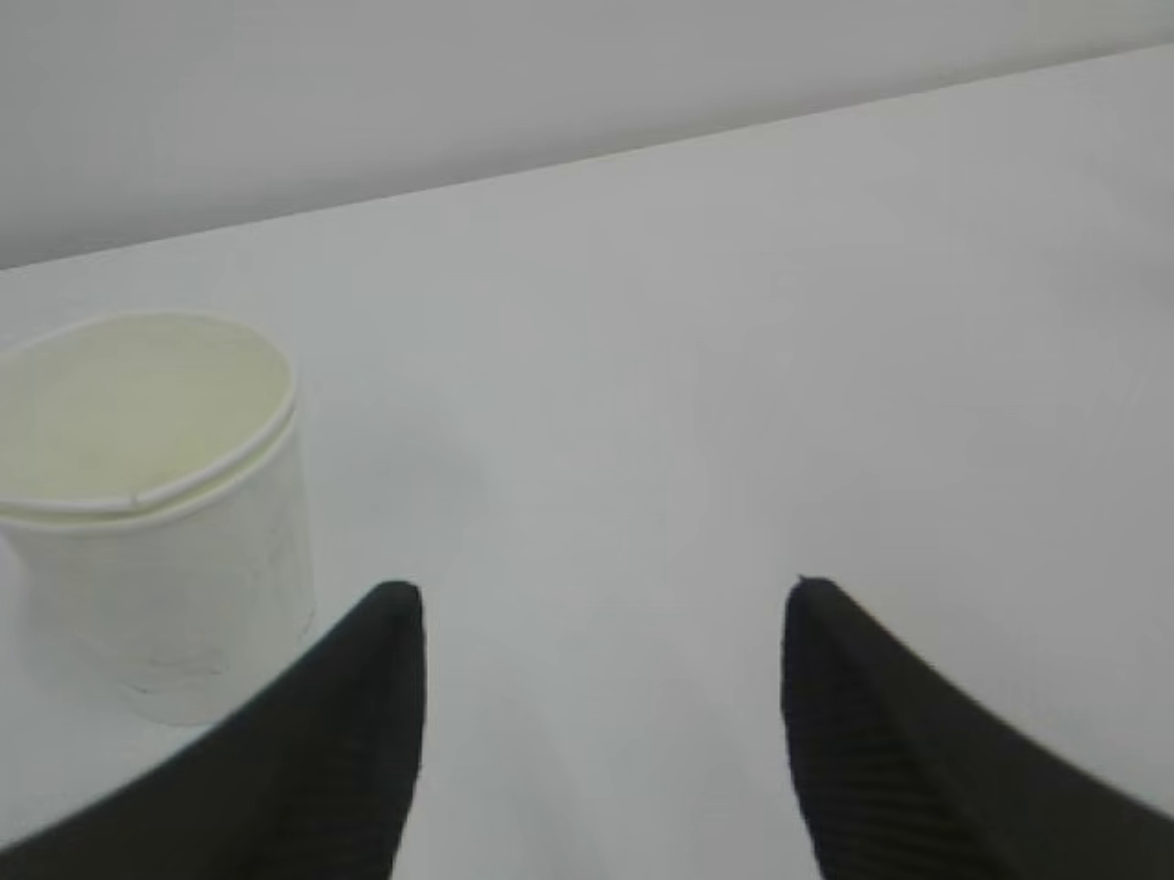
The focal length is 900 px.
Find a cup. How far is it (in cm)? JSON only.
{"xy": [155, 521], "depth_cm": 17.5}
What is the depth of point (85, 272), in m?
0.41
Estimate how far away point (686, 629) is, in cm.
25.0
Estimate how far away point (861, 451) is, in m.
0.31
